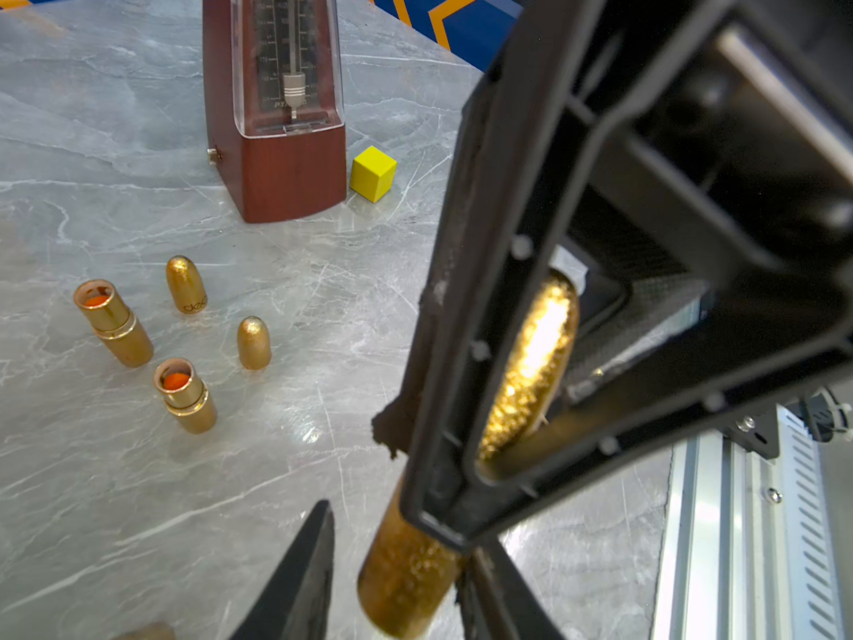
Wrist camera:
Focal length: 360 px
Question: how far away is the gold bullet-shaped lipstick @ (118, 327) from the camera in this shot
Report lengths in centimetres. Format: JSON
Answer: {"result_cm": 18.3}

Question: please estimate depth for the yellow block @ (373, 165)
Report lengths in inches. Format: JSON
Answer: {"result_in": 12.5}

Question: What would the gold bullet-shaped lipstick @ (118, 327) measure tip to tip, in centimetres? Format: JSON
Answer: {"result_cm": 5.6}

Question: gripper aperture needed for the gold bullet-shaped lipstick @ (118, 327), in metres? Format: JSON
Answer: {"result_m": 0.020}

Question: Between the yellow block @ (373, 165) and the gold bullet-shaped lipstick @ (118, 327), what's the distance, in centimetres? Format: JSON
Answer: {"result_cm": 22.2}

